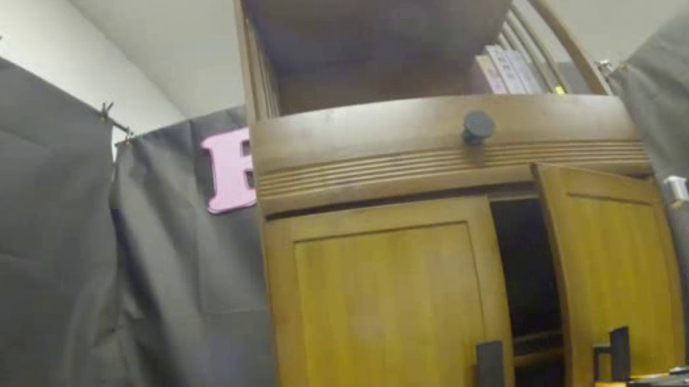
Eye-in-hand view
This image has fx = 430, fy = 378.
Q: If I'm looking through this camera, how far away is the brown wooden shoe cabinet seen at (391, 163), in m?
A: About 0.364 m.
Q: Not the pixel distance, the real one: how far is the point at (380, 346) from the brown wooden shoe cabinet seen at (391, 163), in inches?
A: My estimate is 6.8 in.
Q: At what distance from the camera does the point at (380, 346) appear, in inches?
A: Depth: 12.1 in.
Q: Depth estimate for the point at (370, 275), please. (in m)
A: 0.329 m or so.
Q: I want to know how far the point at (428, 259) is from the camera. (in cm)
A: 33.3 cm, roughly.
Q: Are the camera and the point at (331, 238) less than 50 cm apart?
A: yes
